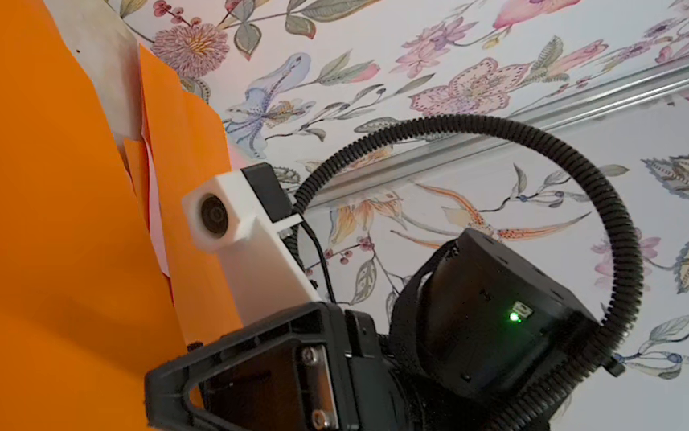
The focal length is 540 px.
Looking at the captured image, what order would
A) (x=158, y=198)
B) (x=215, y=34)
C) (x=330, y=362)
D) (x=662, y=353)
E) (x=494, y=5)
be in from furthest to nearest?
(x=662, y=353)
(x=494, y=5)
(x=215, y=34)
(x=158, y=198)
(x=330, y=362)

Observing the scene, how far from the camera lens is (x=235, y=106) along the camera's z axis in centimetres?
64.7

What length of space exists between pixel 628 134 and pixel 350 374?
0.829 m

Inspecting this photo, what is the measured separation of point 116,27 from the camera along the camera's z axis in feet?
1.391

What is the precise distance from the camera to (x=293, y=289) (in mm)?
237

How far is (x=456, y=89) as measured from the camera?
0.794 m

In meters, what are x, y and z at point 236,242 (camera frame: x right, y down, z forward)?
(-0.050, 0.012, 0.248)

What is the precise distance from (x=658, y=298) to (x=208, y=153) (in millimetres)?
642

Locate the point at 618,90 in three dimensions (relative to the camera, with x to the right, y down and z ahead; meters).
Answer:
(0.365, -0.172, 0.925)

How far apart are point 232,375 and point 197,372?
3.1 centimetres

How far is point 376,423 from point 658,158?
2.694 ft

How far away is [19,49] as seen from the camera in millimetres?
253

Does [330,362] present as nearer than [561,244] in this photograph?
Yes

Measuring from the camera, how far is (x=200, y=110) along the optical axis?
0.535 meters

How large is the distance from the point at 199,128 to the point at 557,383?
37.3 centimetres

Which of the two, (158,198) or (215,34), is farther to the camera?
(215,34)

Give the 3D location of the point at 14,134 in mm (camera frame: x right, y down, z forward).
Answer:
(-159, -36, 231)

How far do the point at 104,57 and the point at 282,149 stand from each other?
42.6 centimetres

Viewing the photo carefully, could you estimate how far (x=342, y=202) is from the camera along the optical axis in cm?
97.7

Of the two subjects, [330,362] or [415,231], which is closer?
[330,362]

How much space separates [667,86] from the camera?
926 millimetres

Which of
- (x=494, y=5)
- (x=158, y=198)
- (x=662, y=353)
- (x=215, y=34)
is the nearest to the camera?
(x=158, y=198)

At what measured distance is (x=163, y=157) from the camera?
0.413 meters
